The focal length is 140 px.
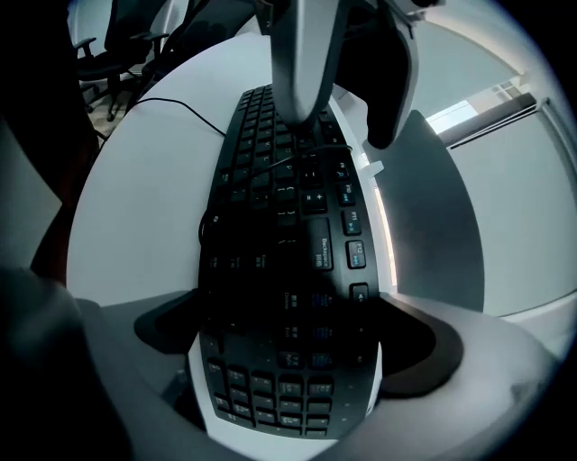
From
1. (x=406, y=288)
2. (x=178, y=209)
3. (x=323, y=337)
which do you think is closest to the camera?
(x=323, y=337)

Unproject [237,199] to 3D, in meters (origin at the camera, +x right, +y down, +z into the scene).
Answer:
(-0.043, -0.025, 0.113)

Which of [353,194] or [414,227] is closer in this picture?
[353,194]

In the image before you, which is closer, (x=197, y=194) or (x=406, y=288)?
(x=197, y=194)

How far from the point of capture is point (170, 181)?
99 mm

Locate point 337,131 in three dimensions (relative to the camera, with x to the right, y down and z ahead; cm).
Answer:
(5.1, -9.8, 11.7)

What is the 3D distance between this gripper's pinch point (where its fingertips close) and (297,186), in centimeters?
8.8

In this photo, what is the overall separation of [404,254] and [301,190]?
361 mm

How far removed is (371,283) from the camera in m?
0.082

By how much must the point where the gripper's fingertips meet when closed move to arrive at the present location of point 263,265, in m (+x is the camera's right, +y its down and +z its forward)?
(-0.010, -0.025, -0.009)

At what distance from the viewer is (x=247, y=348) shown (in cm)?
8.3

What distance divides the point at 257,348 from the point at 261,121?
0.224 meters

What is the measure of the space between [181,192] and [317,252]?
12.8 centimetres

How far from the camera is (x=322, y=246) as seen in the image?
0.094 metres

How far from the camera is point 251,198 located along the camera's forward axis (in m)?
0.111

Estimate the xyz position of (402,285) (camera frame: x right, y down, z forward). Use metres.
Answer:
(0.304, 0.154, 0.279)

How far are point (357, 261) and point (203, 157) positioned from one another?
170 mm

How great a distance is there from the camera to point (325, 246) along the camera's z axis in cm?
9.4

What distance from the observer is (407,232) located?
28.8 centimetres

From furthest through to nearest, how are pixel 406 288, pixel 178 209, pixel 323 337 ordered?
pixel 406 288, pixel 178 209, pixel 323 337

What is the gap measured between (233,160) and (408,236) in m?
0.412

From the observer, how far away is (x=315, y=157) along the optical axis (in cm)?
11.2

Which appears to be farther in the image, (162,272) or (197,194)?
(197,194)

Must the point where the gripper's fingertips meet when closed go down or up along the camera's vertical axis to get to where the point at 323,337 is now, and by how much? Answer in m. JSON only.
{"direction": "down", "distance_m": 0.021}

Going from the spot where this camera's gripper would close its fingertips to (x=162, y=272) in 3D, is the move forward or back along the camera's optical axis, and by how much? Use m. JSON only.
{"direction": "back", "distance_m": 0.023}

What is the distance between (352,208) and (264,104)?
0.177m

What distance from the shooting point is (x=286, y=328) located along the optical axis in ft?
0.270
